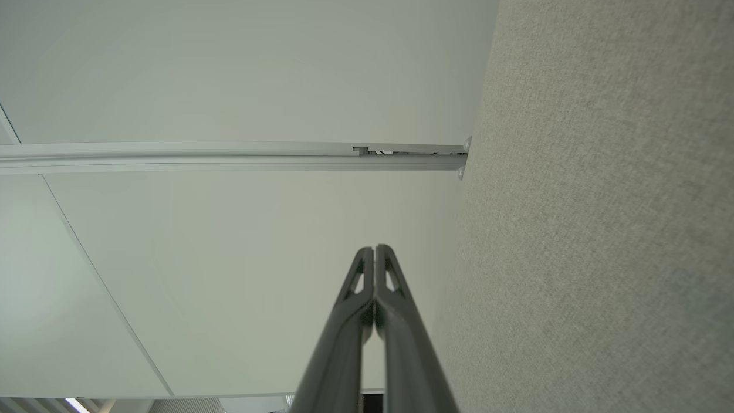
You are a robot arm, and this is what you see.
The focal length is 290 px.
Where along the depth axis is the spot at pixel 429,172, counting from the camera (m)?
I'd say 0.703 m.
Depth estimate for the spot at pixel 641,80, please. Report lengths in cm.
12.7 cm.
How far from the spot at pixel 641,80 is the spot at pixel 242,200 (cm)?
The distance is about 73.4 cm.
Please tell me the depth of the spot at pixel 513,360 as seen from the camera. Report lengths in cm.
Depth: 21.8 cm.
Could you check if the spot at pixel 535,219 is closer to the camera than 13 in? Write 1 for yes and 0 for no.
1
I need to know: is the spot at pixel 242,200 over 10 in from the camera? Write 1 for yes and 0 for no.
1
